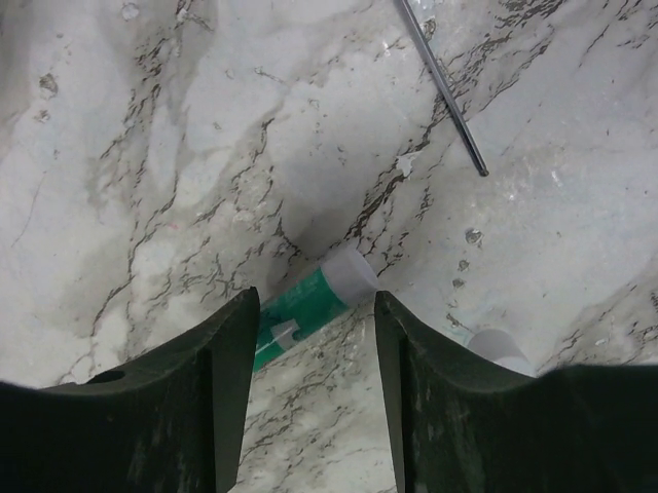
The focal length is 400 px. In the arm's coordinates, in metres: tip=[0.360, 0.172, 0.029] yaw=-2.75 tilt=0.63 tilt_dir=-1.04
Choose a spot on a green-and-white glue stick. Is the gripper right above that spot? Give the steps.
Green-and-white glue stick: pixel (339, 285)
Where the gripper would land: (316, 302)
Offset right in the image ≈ 0.009 m
Offset up in the image ≈ 0.008 m
Image right, in the arm's axes = (cos(yaw), sin(yaw)) = (cos(-2.75), sin(-2.75)) = (-0.924, -0.382)
Image up, in the arm's axes = (-sin(yaw), cos(yaw)) = (0.382, -0.924)
Move = offset right · image right + offset up · image up = 0.009 · (-0.924, -0.382) + 0.008 · (0.382, -0.924) = (-0.005, -0.011) m
Goal = tip + move = (0.360, 0.172) + (-0.005, -0.011) = (0.355, 0.161) m
Distance to move = √((-0.005)² + (-0.011)²) = 0.012 m
Lined up (within 0.02 m)? 0.012 < 0.02, so yes
